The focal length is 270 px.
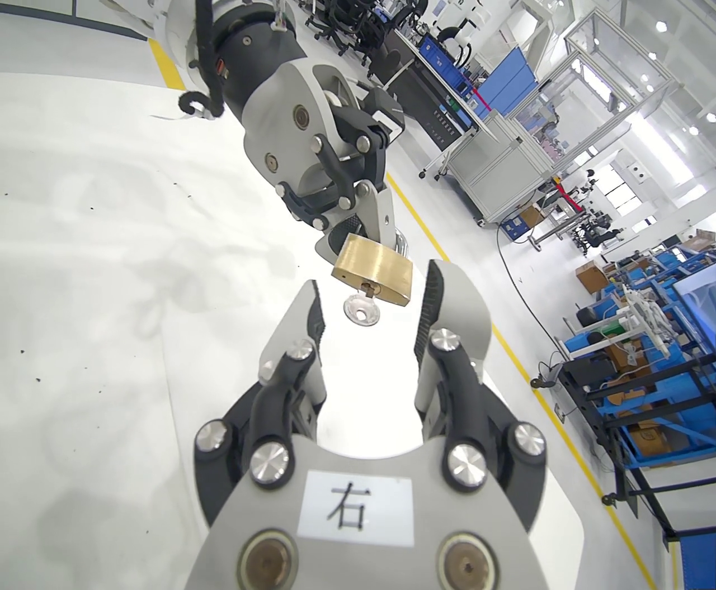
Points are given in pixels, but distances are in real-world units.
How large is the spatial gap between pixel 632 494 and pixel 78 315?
10.772ft

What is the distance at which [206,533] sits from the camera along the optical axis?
191 millimetres

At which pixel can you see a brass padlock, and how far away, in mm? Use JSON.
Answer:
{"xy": [372, 271], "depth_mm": 147}

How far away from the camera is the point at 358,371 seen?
34.1cm

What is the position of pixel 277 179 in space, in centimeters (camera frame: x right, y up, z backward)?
(-5.5, 6.8, -17.3)

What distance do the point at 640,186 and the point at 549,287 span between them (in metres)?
3.948

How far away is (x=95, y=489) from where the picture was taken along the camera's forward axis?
0.171 m

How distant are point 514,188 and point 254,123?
3324 millimetres

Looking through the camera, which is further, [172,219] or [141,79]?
[141,79]

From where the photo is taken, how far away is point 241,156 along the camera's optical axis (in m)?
0.417

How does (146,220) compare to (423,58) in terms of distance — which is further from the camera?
(423,58)

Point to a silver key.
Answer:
(363, 309)

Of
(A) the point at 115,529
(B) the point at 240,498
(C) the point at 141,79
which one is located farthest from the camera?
(C) the point at 141,79

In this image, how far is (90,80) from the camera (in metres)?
0.330

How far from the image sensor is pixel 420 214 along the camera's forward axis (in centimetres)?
239.4

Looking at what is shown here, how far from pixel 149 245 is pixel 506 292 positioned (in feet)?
9.246

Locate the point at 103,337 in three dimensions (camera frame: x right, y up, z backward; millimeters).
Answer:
(-232, -49, -219)

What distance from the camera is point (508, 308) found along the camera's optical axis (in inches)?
94.77

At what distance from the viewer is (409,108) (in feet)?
9.526
